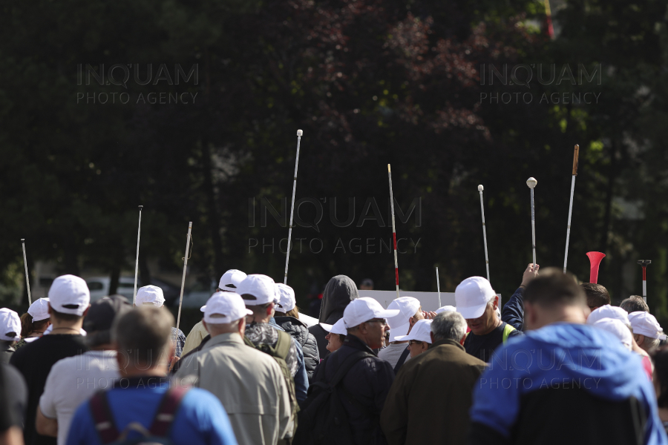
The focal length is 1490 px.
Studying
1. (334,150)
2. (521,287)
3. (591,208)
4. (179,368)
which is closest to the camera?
(179,368)

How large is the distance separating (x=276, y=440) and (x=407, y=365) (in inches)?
32.8

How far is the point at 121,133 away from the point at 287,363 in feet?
82.2

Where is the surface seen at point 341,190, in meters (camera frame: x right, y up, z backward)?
(0.16, 0.70, -33.03)

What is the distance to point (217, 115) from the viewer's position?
31781 mm

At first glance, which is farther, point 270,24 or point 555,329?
point 270,24

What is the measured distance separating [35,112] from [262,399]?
90.6ft

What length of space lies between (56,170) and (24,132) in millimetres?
1123

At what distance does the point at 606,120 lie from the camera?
1485 inches

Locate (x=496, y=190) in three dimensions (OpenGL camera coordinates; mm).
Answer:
(3927, 782, -36187)

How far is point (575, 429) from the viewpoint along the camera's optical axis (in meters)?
4.93

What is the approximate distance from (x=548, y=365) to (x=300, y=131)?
1053 centimetres

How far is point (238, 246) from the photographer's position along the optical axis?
32.4 metres

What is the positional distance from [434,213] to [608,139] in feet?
35.5

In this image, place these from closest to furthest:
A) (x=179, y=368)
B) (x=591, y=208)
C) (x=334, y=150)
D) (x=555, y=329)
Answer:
(x=555, y=329)
(x=179, y=368)
(x=334, y=150)
(x=591, y=208)

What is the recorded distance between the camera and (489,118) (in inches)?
1369

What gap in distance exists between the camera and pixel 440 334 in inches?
327

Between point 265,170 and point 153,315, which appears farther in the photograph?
point 265,170

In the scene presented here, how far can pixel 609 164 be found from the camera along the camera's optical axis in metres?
39.8

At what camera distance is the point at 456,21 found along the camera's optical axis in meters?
34.3

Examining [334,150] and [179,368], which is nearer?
[179,368]

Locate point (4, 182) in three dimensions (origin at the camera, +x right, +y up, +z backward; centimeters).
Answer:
(-744, 90, -3372)

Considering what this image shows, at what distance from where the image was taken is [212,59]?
34250 mm
